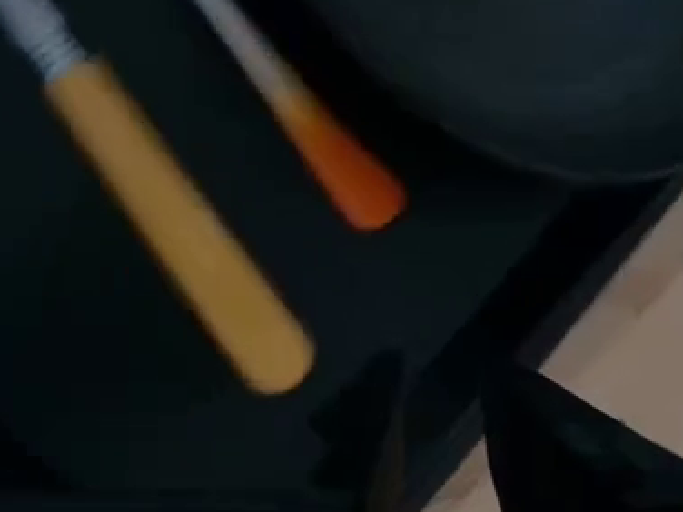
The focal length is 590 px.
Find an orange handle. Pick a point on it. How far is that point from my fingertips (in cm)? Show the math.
Where the fingertips would meet: at (449, 382), depth ≈ 11.0 cm
Orange handle: at (251, 325), depth ≈ 16.5 cm
Ahead = object depth - fingertip depth = 16.5 - 11.0 = 5.5 cm
Right of the fingertips ≈ -5.0 cm
Down from the fingertips ≈ -0.6 cm
Total distance = √(ahead² + right² + down²) = √(5.5² + (-5.0)² + (-0.6)²) = 7.5 cm
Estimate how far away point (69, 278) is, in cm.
14.7
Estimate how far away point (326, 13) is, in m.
0.147
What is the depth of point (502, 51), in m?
0.200
